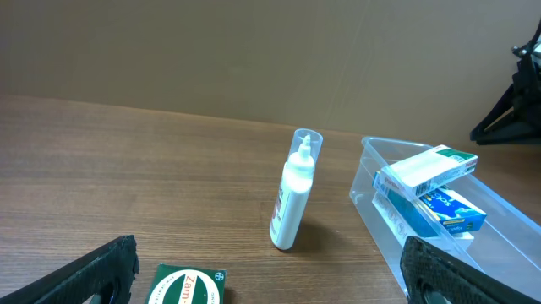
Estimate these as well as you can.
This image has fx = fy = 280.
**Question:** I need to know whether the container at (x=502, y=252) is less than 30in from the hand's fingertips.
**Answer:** Yes

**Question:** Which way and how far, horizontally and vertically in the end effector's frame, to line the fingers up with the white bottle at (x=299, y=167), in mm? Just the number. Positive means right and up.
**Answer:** (29, -62)

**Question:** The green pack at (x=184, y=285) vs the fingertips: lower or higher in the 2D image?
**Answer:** Lower

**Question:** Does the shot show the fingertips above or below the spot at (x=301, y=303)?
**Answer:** Above

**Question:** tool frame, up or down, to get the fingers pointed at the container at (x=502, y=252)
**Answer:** down

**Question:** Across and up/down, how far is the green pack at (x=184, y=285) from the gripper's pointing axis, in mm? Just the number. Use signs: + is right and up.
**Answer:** (-71, -128)

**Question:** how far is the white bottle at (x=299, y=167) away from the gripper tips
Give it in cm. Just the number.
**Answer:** 18.3

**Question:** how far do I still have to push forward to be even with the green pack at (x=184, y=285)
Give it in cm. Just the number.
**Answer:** 8.4

